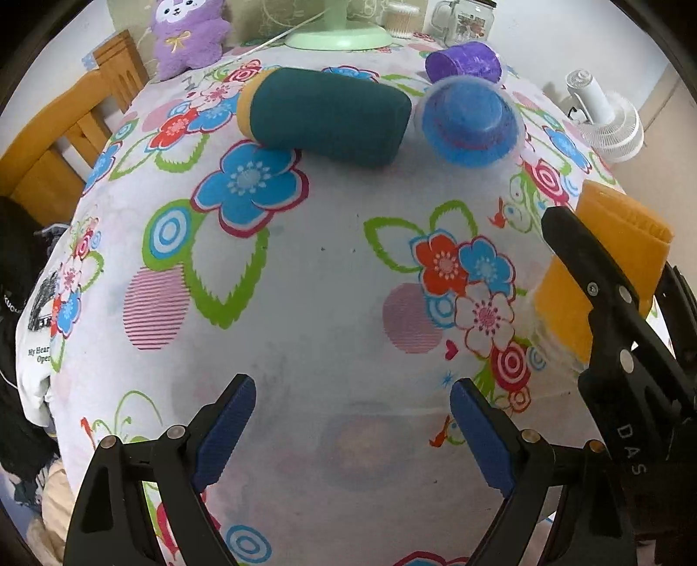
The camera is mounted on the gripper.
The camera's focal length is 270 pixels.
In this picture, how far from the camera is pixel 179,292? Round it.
14cm
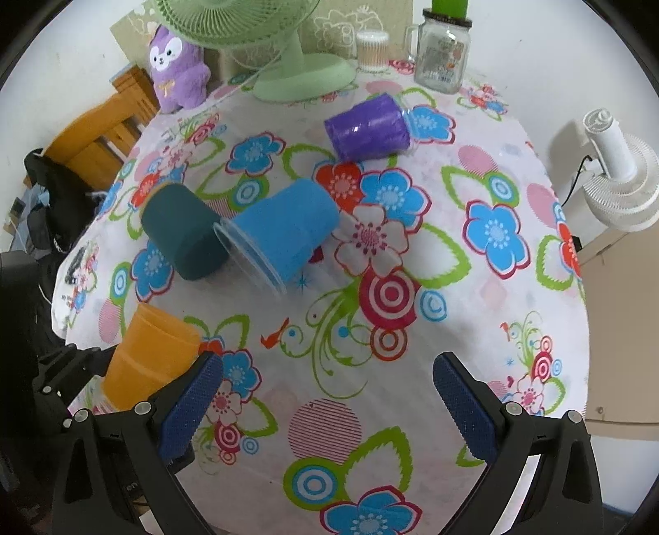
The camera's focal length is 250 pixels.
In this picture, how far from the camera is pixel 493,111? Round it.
27cm
